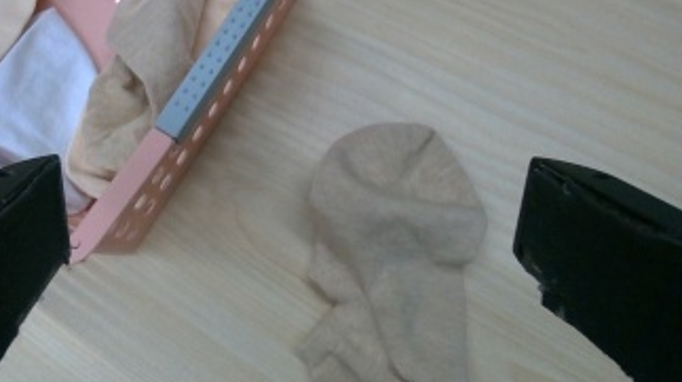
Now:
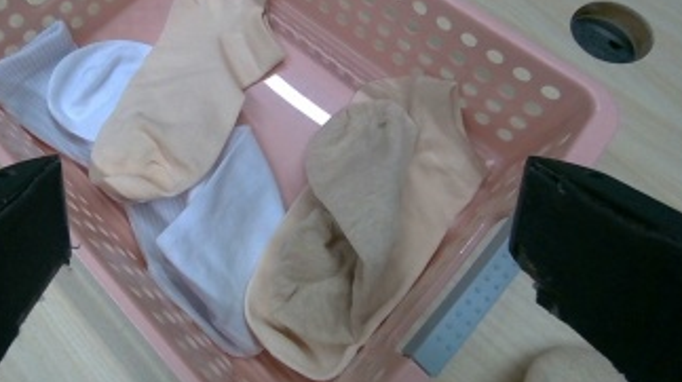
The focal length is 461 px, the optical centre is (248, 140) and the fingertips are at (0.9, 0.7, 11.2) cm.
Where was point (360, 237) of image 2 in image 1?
[139, 62]
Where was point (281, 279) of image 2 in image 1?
[91, 129]
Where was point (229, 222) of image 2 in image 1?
[38, 93]
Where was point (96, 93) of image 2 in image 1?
out of view
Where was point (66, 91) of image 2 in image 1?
out of view
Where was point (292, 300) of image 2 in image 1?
[102, 144]
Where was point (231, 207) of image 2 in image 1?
[38, 80]
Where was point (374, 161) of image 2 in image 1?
out of view
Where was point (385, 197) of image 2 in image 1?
[162, 23]
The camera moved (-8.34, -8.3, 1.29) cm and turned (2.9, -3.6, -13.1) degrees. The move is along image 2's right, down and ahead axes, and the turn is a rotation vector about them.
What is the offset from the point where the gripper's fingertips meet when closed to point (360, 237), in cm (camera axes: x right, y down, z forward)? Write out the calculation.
Same point in image 1: (139, 62)
Lens distortion: small
Without the rotation = (139, 62) rotated by (-2.9, 3.6, 13.1) degrees = (187, 67)
Disparity in x = 187 − 360 = -173 px
Pixels from centre = 187 − 248 = -61 px
Depth = (focal length × move right − pixels from centre × move ahead) ÷ disparity = (461 × (-8.34) − (-61) × 1.29) ÷ (-173) = (-3844.74 − (-78.69)) ÷ (-173) = -3766.05 ÷ (-173) = 21.8 cm
Right of the camera = (x − centre x) × depth ÷ focal length = (360 − 248) × 21.8 ÷ 461 = 5.3 cm
Down from the camera = (y − centre y) × depth ÷ focal length = (237 − 140) × 21.8 ÷ 461 = 4.6 cm
From the fingertips = (right, down, depth) − fingertips = (5.3, 4.6, 21.8) − (0.9, 0.7, 11.2) = (4.4, 3.9, 10.6) cm
Between the fingers? no
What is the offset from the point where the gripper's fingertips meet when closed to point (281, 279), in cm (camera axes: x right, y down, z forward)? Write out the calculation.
Same point in image 1: (91, 129)
Lens distortion: small
Without the rotation = (91, 129) rotated by (-2.9, 3.6, 13.1) degrees = (126, 121)
Disparity in y = 121 − 279 = -158 px
Pixels from centre = 121 − 140 = -19 px
Depth = (focal length × move down − pixels from centre × move ahead) ÷ disparity = (461 × (-8.3) − (-19) × 1.29) ÷ (-158) = (-3826.3 − (-24.51)) ÷ (-158) = -3801.79 ÷ (-158) = 24.1 cm
Right of the camera = (x − centre x) × depth ÷ focal length = (281 − 248) × 24.1 ÷ 461 = 1.7 cm
Down from the camera = (y − centre y) × depth ÷ focal length = (279 − 140) × 24.1 ÷ 461 = 7.3 cm
From the fingertips = (right, down, depth) − fingertips = (1.7, 7.3, 24.1) − (0.9, 0.7, 11.2) = (0.8, 6.6, 12.9) cm
Between the fingers? no
